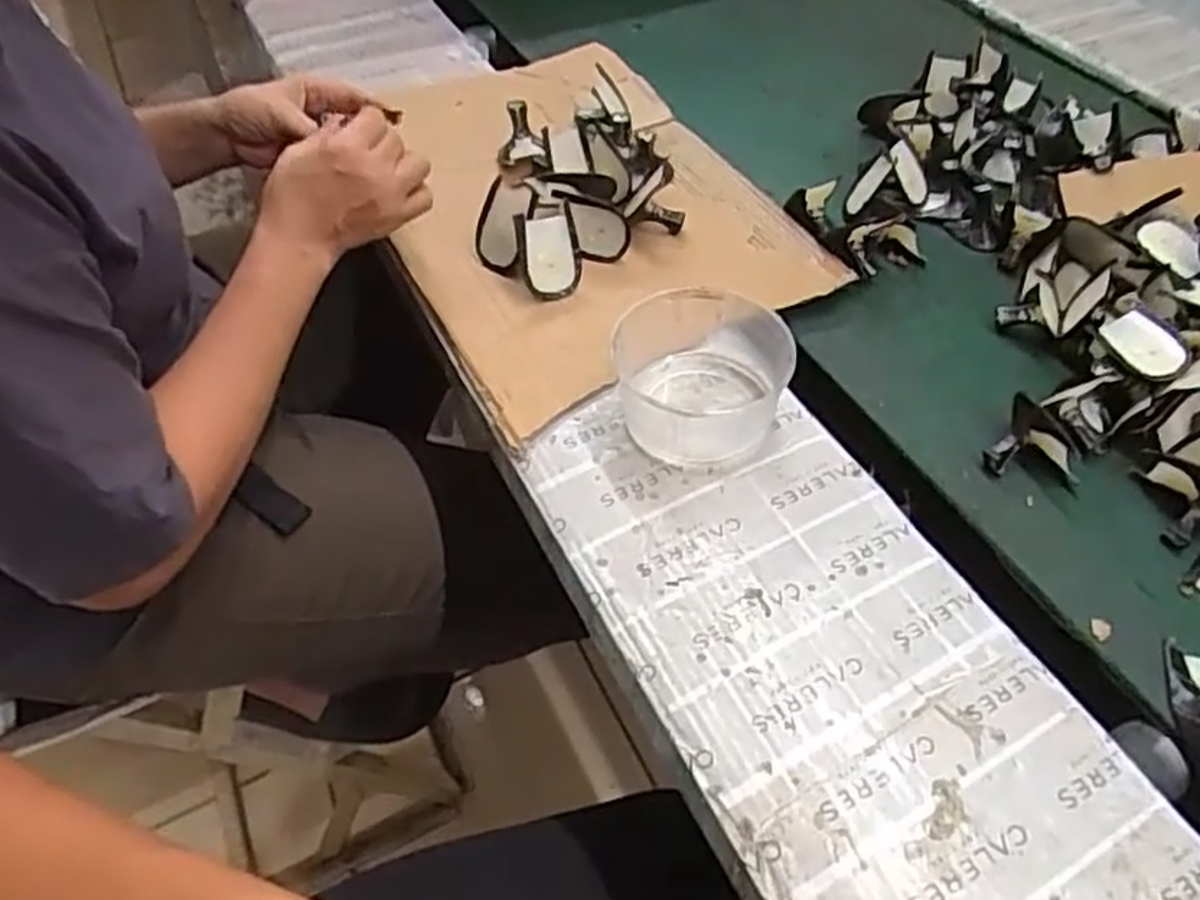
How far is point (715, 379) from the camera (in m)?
0.565
